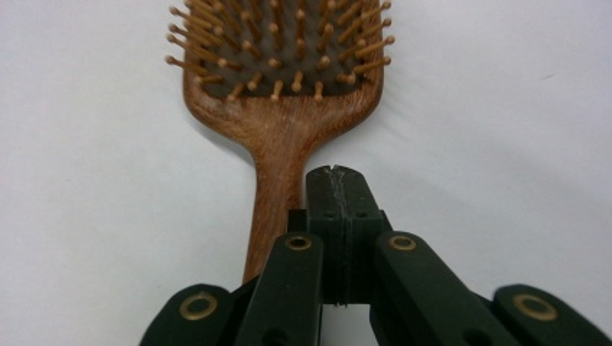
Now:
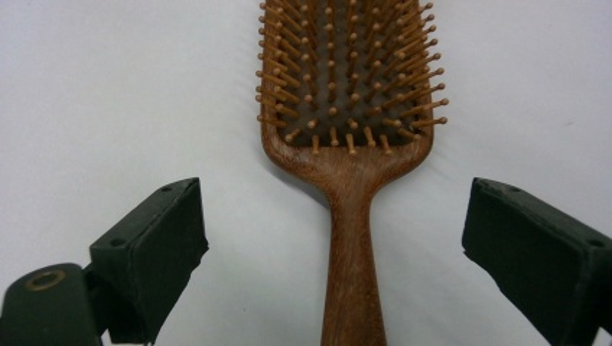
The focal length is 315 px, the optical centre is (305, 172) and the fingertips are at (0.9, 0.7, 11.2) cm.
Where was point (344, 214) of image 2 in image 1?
[269, 174]
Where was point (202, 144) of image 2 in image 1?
[126, 102]
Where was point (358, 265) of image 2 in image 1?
[281, 233]
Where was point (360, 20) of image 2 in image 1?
out of view
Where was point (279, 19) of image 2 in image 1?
out of view
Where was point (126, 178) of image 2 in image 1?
[38, 138]
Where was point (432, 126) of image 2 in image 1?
[378, 70]
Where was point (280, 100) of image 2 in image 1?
[204, 44]
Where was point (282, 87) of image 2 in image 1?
[206, 29]
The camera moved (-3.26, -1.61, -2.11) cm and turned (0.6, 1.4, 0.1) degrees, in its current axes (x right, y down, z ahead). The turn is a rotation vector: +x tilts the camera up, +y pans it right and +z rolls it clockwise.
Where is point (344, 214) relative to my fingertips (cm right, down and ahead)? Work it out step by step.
In image 1: (269, 174)
Lens distortion: small
Without the rotation = (269, 174) rotated by (-0.6, -1.4, -0.1) degrees = (261, 177)
Parallax in x = 261 − 344 = -83 px
Pixels from centre = 261 − 305 = -44 px
Depth = (focal length × move right − pixels from centre × move ahead) / parallax = (315 × (-3.26) − (-44) × (-2.11)) / (-83) = (-1026.9 − 92.84) / (-83) = -1119.74 / (-83) = 13.5 cm
Right of the camera = (x − centre x) × depth / focal length = (344 − 305) × 13.5 / 315 = 1.7 cm
Down from the camera = (y − centre y) × depth / focal length = (214 − 172) × 13.5 / 315 = 1.8 cm
Offset = (right, down, depth) − fingertips = (1.7, 1.8, 13.5) − (0.9, 0.7, 11.2) = (0.8, 1.1, 2.3) cm
Would closing now pinch that exact spot? no
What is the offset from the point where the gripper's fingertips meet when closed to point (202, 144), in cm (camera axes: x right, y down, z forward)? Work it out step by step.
In image 1: (126, 102)
Lens distortion: small
Without the rotation = (126, 102) rotated by (-0.6, -1.4, -0.1) degrees = (116, 105)
Parallax in x = 116 − 202 = -86 px
Pixels from centre = 116 − 305 = -189 px
Depth = (focal length × move right − pixels from centre × move ahead) / parallax = (315 × (-3.26) − (-189) × (-2.11)) / (-86) = (-1026.9 − 398.79) / (-86) = -1425.69 / (-86) = 16.6 cm
Right of the camera = (x − centre x) × depth / focal length = (202 − 305) × 16.6 / 315 = -5.4 cm
Down from the camera = (y − centre y) × depth / focal length = (144 − 172) × 16.6 / 315 = -1.5 cm
Offset = (right, down, depth) − fingertips = (-5.4, -1.5, 16.6) − (0.9, 0.7, 11.2) = (-6.3, -2.2, 5.4) cm
Would closing now pinch that exact spot? no
